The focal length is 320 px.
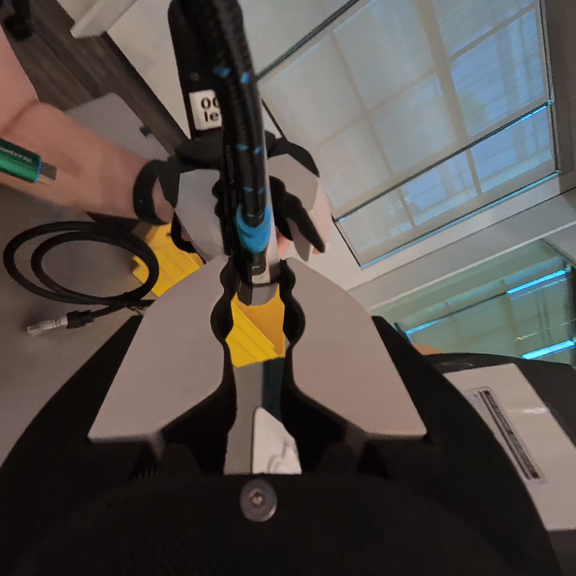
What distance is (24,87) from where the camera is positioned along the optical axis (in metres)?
0.286

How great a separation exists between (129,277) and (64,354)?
156 mm

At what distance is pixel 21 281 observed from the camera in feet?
0.910

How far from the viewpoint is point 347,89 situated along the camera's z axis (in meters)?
2.672

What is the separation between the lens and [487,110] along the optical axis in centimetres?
287.2

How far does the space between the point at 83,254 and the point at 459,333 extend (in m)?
5.134

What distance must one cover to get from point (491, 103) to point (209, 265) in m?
3.605

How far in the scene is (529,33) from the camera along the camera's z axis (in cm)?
254.1

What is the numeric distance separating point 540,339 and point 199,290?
19.839 feet

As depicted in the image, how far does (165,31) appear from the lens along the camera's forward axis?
7.292 ft

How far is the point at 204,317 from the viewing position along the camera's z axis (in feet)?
0.303

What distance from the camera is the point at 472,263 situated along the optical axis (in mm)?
3340

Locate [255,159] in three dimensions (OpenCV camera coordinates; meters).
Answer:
(-0.010, -0.036, 0.087)

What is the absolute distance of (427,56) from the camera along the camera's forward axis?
8.446 ft

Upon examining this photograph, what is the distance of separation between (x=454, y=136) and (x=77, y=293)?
3.487 meters

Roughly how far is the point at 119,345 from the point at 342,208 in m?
3.450

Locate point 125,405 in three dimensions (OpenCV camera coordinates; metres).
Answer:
(-0.036, 0.025, 0.067)

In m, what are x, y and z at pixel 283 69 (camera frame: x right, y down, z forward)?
(-0.051, -1.777, 2.529)
